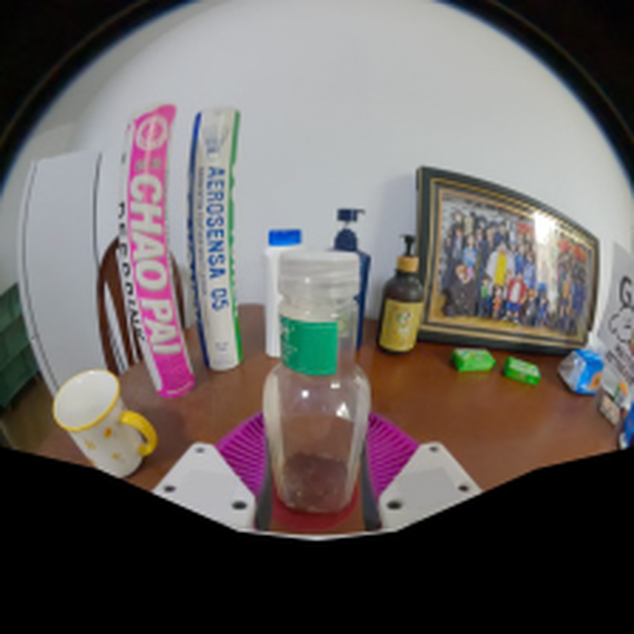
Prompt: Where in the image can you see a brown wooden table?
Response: (482, 411)

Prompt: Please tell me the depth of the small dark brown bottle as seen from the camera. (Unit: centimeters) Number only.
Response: 37.3

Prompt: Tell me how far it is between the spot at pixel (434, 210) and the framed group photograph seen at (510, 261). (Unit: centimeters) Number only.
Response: 19.9

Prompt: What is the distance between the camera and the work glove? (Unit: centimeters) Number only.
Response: not in frame

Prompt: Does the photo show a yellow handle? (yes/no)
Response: yes

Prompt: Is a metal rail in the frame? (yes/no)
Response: no

